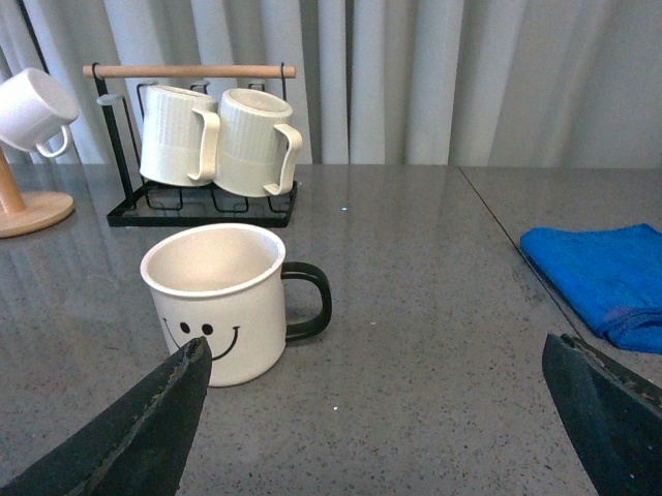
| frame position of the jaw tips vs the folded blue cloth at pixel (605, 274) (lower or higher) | Lower. |
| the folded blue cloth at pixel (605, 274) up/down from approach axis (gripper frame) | Down: 13.7cm. |
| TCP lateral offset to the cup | Left: 7.5cm. |
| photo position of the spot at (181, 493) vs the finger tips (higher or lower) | Lower. |
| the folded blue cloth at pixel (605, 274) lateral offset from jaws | Right: 24.5cm. |
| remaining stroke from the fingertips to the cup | 12.2cm. |
